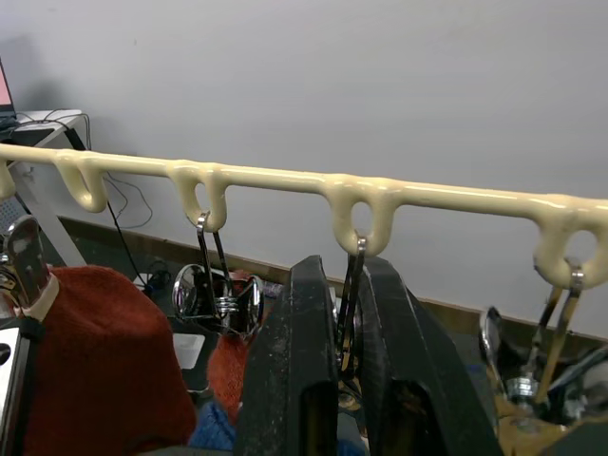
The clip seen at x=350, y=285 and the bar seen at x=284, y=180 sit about 1.3 inches from each other.
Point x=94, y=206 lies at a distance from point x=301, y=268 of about 3.1 inches.
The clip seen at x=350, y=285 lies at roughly 3.6 inches from the camera.
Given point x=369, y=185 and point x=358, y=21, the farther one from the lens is point x=358, y=21.
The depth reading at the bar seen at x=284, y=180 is 3.9 inches.
